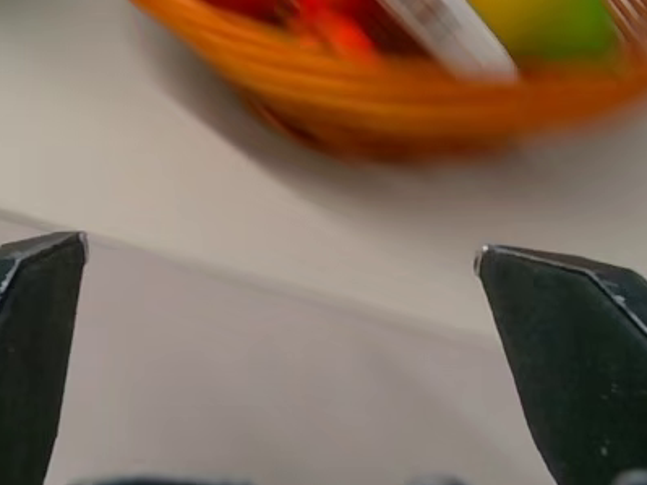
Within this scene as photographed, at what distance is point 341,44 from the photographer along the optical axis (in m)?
0.255

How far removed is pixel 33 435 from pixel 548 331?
0.066 metres

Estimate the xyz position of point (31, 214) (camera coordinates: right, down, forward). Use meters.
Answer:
(-0.114, -0.011, 0.239)

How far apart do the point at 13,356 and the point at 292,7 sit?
24.6 cm

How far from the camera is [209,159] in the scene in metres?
0.272

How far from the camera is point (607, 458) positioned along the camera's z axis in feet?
0.255

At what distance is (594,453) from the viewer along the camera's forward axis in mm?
80

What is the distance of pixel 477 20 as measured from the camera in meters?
0.250

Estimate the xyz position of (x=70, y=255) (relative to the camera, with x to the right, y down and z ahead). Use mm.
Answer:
(-36, 2, 88)

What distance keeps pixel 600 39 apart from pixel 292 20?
130 millimetres

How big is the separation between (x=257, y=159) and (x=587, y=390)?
8.36 inches

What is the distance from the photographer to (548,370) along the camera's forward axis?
0.089 metres

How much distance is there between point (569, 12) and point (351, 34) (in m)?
0.091

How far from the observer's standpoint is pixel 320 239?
10.05 inches

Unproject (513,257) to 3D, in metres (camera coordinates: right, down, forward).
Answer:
(0.027, 0.002, 0.097)

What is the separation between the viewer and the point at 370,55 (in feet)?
0.836

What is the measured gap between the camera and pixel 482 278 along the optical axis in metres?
0.107

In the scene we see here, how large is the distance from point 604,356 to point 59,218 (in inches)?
8.32
